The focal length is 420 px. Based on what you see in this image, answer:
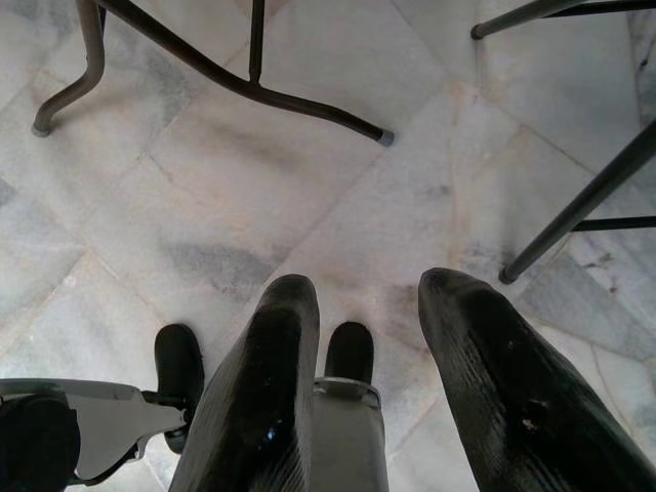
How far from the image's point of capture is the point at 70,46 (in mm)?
774

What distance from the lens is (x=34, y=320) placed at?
693 mm

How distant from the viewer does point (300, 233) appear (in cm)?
68.2

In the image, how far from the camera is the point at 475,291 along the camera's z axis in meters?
0.08

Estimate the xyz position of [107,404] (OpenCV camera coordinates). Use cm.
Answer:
(-21.9, 15.8, 41.0)

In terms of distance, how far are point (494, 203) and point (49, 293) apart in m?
0.76

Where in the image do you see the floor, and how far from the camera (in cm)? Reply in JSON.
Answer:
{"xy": [257, 196], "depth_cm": 69.7}

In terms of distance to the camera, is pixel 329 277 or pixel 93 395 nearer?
pixel 93 395

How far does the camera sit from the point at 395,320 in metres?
0.65

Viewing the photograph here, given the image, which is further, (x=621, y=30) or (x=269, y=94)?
(x=621, y=30)

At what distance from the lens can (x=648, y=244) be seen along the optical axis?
0.65m

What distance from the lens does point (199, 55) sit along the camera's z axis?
50.8 centimetres

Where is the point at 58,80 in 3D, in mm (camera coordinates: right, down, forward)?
(-500, -308, 765)

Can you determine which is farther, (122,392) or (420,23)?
(420,23)

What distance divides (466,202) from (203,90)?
496mm

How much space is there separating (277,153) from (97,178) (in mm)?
322

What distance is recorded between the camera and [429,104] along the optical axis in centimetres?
70.2

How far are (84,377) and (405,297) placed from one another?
536 mm
